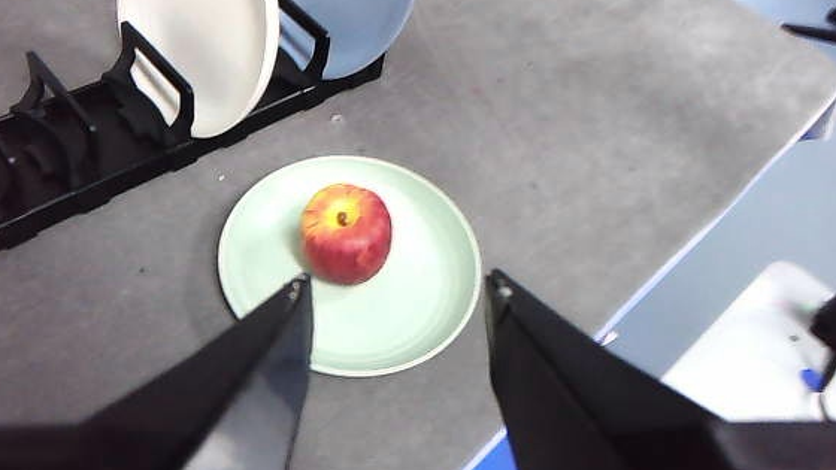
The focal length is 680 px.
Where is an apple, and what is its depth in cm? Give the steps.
Location: (348, 235)
Edges: (345, 184), (345, 284)
Size in pixels = 284 − 184 = 100 px
Actual size ≈ 7.4 cm
Distance = focal length × actual size ÷ size in pixels = 680 × 7.4 ÷ 100 = 50.3 cm
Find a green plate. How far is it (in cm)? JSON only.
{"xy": [421, 321], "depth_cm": 51.3}
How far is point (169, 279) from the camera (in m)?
0.516
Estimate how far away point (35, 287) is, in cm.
49.5
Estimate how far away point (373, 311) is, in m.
0.514
